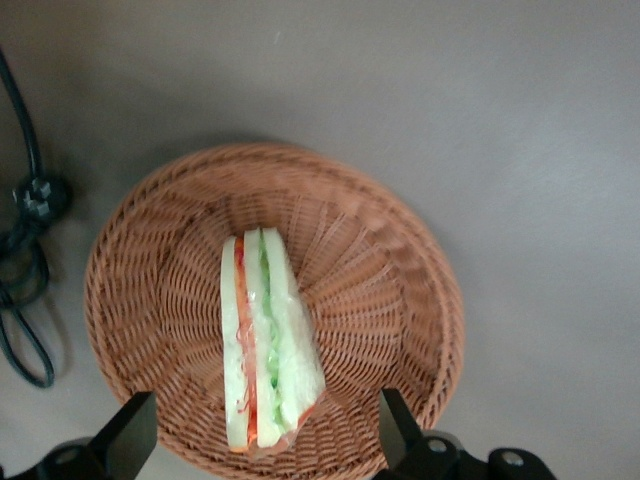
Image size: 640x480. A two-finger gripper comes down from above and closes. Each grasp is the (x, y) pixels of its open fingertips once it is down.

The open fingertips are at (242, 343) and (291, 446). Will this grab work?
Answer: No

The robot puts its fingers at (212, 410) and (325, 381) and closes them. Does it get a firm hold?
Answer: Yes

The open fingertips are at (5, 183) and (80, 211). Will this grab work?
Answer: Yes

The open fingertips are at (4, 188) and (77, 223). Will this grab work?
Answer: Yes

